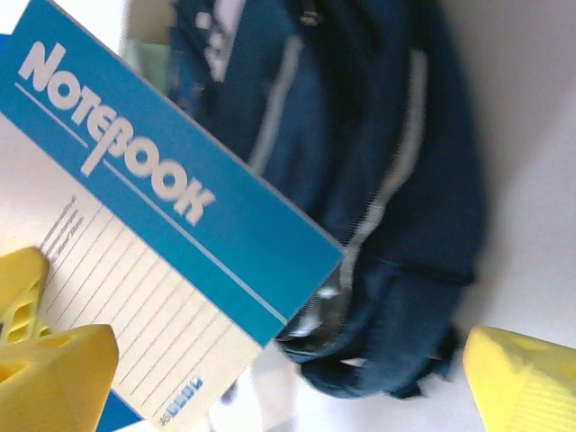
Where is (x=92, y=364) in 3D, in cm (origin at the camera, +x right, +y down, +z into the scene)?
(-4.7, 3.6, 8.5)

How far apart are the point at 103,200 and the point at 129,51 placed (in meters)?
0.453

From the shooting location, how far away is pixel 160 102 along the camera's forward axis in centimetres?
16.3

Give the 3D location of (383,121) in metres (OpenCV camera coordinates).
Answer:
(0.041, -0.040, 0.150)

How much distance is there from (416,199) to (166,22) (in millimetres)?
581

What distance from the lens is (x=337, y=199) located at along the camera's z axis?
0.575ft

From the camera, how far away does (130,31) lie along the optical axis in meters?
0.581

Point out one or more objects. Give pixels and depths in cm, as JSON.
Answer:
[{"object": "backpack", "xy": [387, 180], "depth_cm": 15.7}]

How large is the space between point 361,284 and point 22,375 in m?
0.152

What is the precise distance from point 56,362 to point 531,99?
0.201m

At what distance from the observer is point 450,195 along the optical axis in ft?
0.546

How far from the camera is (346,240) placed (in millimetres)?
171

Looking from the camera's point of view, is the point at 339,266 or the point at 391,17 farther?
the point at 339,266

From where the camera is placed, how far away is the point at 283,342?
25.8cm

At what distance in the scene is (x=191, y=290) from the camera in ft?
0.546

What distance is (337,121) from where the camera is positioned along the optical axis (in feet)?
0.584
